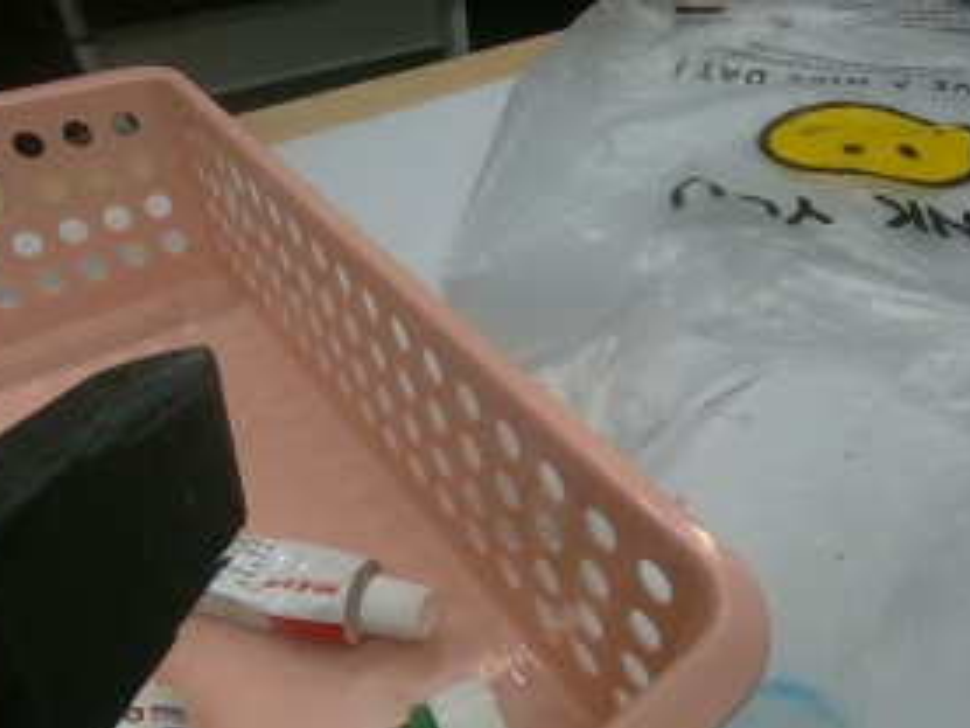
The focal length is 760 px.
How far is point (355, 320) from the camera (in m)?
0.206
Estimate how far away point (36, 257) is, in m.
0.267
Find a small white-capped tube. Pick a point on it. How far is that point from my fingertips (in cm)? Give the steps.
Where the fingertips would meet: at (611, 387), depth: about 10.8 cm
Small white-capped tube: at (292, 586), depth: about 19.1 cm
Ahead = object depth - fingertip depth = 19.1 - 10.8 = 8.3 cm
Right of the fingertips: about -7.7 cm
Down from the fingertips: about 4.6 cm
Distance = sqrt(ahead^2 + right^2 + down^2) = sqrt(8.3^2 + (-7.7)^2 + 4.6^2) = 12.2 cm
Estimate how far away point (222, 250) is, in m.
0.296
